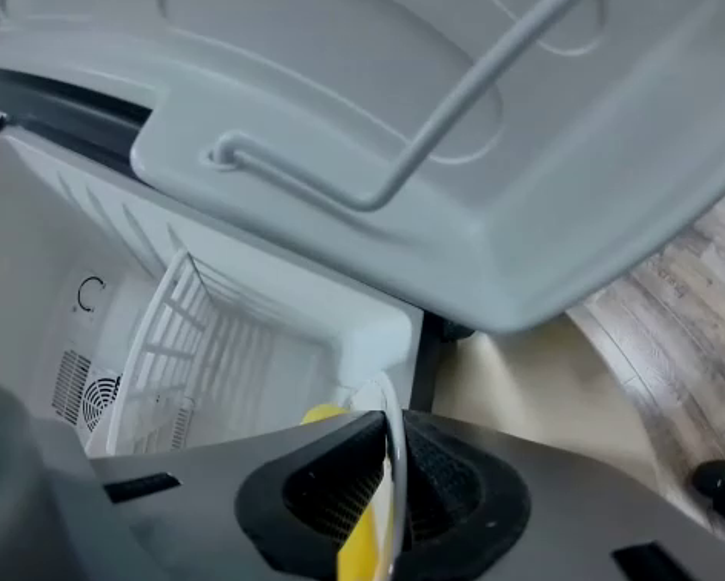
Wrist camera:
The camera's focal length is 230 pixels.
Q1. Please report the distance between the lens and the surface at (x=185, y=400). Answer in millimetres.
A1. 239 millimeters

Q2. Distance, the surface at (x=476, y=451) to the surface at (x=281, y=386) (millimetres)?
A2. 282 millimeters

Q3. which is deeper the surface at (x=215, y=434) or the surface at (x=476, y=451)
A3. the surface at (x=215, y=434)

Q4. depth from camera for the surface at (x=518, y=286)
Answer in millimetres.
A4. 71 millimeters

Q5. what depth is the surface at (x=499, y=160) at
Answer in millimetres.
A5. 72 millimeters

